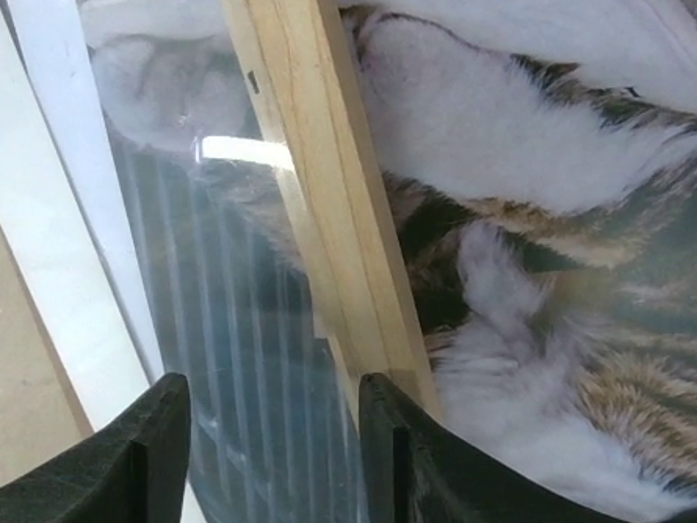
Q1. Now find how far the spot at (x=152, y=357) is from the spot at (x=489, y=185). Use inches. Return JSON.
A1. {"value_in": 3.9}

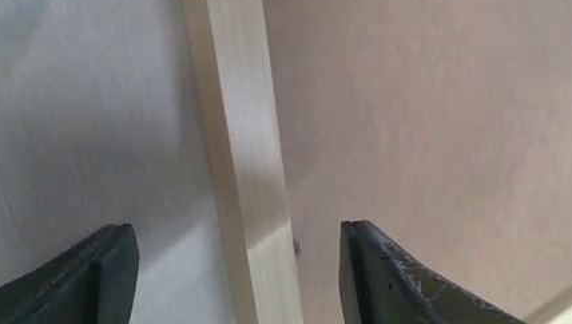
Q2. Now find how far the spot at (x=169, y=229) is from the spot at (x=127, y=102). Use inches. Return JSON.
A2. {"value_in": 1.5}

